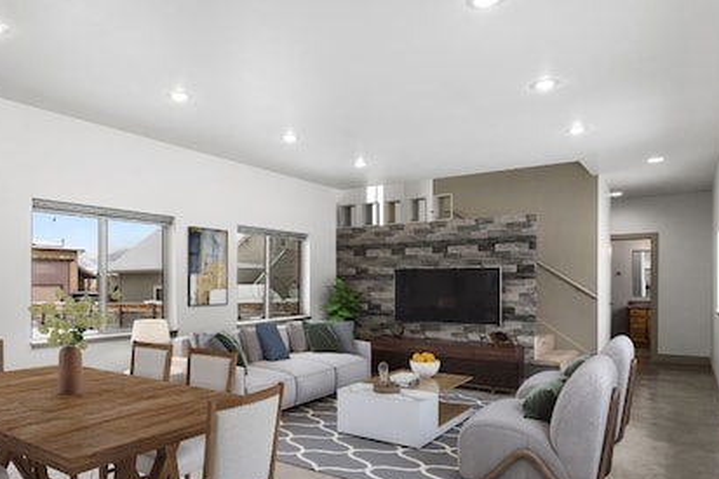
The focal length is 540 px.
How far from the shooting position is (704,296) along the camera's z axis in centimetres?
886

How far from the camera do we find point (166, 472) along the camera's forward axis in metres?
2.32

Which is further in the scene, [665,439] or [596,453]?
[665,439]

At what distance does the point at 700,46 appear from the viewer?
3598mm

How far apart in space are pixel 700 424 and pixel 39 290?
607 cm

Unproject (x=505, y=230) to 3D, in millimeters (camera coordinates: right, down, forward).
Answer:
(1788, -82, 7125)

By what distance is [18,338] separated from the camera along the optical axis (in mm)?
3904

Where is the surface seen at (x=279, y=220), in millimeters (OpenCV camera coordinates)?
(-1052, -234, 6955)

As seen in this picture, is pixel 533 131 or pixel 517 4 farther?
pixel 533 131

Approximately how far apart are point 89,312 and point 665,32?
355 cm

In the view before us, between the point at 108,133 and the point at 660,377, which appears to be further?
the point at 660,377

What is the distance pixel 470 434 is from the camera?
11.6 feet

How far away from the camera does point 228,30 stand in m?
3.06

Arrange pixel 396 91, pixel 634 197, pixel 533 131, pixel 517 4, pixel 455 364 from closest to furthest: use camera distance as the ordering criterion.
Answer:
pixel 517 4
pixel 396 91
pixel 533 131
pixel 455 364
pixel 634 197

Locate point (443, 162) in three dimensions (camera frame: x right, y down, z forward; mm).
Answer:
(923, -859, 6534)

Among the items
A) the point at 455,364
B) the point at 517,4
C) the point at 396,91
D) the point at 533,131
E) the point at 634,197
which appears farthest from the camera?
the point at 634,197

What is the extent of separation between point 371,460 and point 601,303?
4951mm

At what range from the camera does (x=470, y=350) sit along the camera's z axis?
267 inches

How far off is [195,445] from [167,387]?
0.34 metres

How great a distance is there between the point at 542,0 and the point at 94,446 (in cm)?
284

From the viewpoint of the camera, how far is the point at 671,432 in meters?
4.99

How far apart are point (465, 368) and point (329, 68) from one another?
4356 millimetres

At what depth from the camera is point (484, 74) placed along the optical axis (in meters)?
3.85
